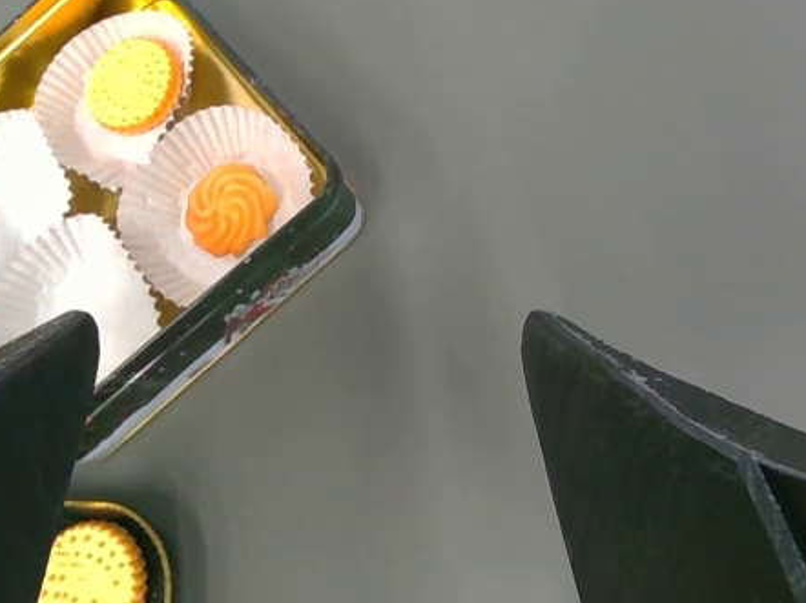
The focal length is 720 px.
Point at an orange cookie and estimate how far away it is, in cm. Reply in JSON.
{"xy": [93, 583], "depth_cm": 28.3}
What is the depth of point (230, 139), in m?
0.316
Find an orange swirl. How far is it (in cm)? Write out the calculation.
Position in the image: (230, 201)
Endpoints: (194, 237), (266, 182)
Span in the image = √((266 - 194)² + (237 - 182)²) = 91 px
Physical span ≈ 4.0 cm
Distance = focal length · physical span / span in the image = 720 · 4.0 / 91 = 31.6 cm
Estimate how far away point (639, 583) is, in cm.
9.6
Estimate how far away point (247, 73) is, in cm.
28.2
